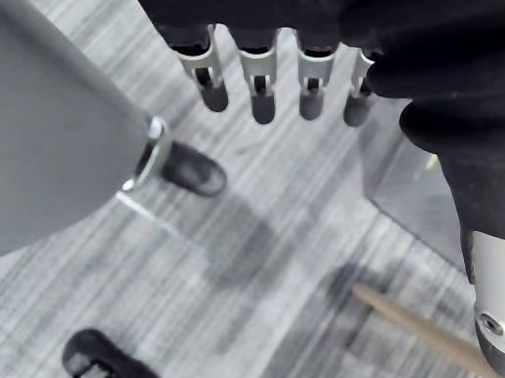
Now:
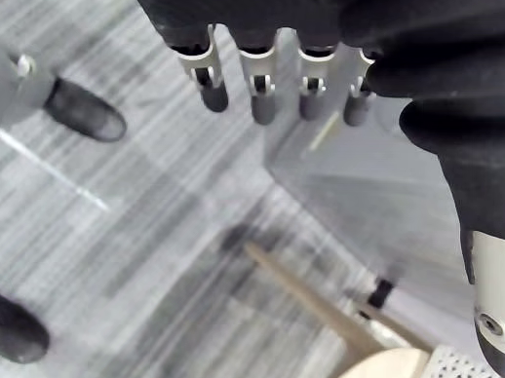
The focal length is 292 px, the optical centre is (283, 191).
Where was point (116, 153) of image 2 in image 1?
[220, 203]
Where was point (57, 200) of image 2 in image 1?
[170, 254]
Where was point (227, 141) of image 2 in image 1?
[323, 176]
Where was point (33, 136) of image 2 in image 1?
[149, 196]
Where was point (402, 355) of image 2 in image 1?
out of view
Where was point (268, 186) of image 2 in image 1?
[372, 218]
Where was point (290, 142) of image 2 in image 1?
[391, 168]
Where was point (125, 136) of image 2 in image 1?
[226, 186]
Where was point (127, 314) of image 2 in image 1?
[239, 373]
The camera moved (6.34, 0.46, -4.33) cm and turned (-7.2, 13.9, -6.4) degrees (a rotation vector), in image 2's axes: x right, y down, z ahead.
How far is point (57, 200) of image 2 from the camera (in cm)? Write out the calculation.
In image 1: (170, 254)
Lens distortion: small
Without the rotation = (170, 254) rotated by (7.2, -13.9, 6.4) degrees = (76, 204)
Disparity in x = 76 − 57 = 19 px
Pixels from centre = 76 − 283 = -207 px
Depth = (focal length × move right − pixels from centre × move ahead) ÷ disparity = (292 × 6.34 − (-207) × (-4.33)) ÷ 19 = (1851.28 − 896.31) ÷ 19 = 954.97 ÷ 19 = 50.3 cm
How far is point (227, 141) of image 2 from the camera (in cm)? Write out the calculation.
In image 1: (323, 176)
Lens distortion: small
Without the rotation = (323, 176) rotated by (7.2, -13.9, 6.4) degrees = (255, 139)
Disparity in x = 255 − 227 = 28 px
Pixels from centre = 255 − 283 = -28 px
Depth = (focal length × move right − pixels from centre × move ahead) ÷ disparity = (292 × 6.34 − (-28) × (-4.33)) ÷ 28 = (1851.28 − 121.24) ÷ 28 = 1730.04 ÷ 28 = 61.8 cm
